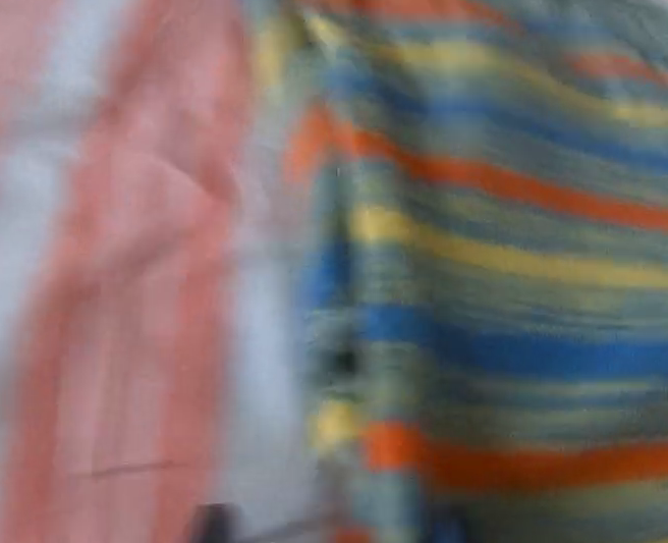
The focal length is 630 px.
between the point at column 519, row 271 and the point at column 128, row 146 which is further from camera
point at column 128, row 146

Guess how far the point at column 119, row 292 is from the lens. I need it in cm.
15.2

Looking at this photo, what's the depth of the point at column 232, row 366 in cm?
14.3

Checking: how far is the point at column 385, row 355 from my camera right now in cm?
12.6

I want to know how far the point at column 333, row 257 is from the camera. I need it in cm.
14.7

The point at column 39, row 264 is how far from the camera in cm?
15.5

